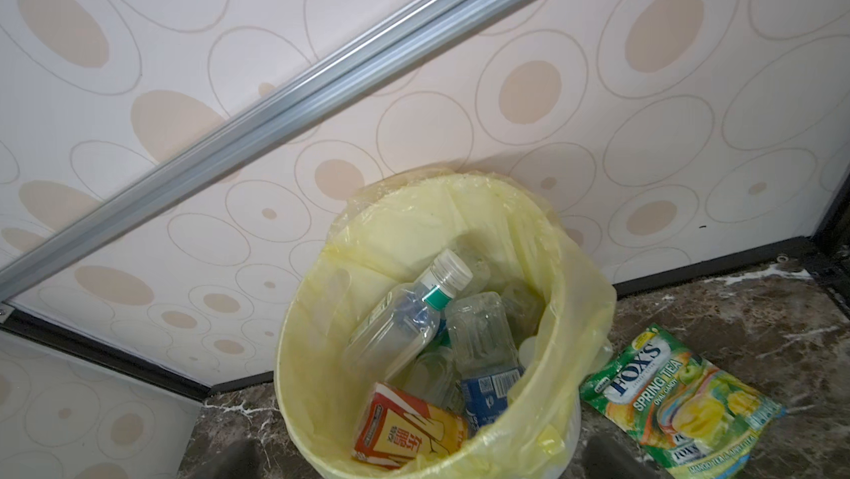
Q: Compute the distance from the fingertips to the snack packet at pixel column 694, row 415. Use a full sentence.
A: The gap between the jaw tips and the snack packet at pixel column 694, row 415 is about 410 mm.
